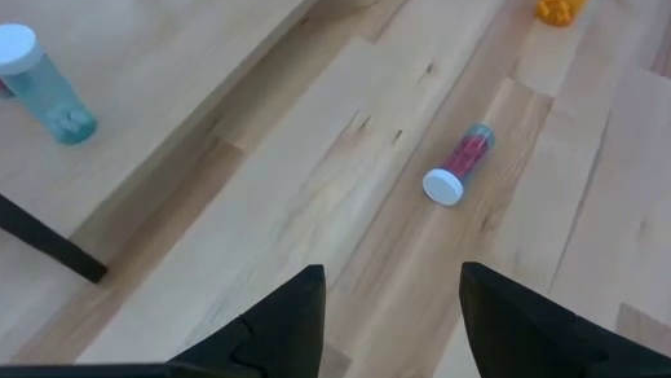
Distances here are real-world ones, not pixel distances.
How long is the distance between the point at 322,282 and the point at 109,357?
197 millimetres

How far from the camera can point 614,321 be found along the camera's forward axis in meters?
0.248

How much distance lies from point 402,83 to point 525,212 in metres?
0.141

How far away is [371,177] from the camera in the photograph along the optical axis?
297 millimetres

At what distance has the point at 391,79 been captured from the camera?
34.5cm

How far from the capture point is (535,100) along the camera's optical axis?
339mm

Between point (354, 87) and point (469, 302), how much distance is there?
26.6 centimetres

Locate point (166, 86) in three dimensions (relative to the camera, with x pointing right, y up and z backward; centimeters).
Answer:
(-10.7, 6.5, -27.2)

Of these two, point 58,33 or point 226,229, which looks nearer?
point 226,229

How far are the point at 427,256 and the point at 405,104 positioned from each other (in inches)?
5.06

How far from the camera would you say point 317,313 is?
0.090 m

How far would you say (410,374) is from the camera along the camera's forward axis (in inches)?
9.07

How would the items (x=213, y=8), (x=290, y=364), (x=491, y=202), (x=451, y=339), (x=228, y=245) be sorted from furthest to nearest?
1. (x=213, y=8)
2. (x=491, y=202)
3. (x=228, y=245)
4. (x=451, y=339)
5. (x=290, y=364)

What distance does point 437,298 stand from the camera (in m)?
0.253

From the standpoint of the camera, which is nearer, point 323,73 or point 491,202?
point 491,202

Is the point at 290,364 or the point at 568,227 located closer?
the point at 290,364

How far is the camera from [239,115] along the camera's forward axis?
321 mm

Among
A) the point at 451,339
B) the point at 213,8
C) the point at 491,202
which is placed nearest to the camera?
the point at 451,339

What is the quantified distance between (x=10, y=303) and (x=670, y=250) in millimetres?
419

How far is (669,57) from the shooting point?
370 mm

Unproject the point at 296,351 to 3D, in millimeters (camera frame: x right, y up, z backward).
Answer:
(-7, -29, -74)

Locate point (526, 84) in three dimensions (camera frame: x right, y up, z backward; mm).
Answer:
(161, 87, -347)

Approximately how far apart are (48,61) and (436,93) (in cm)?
25.6
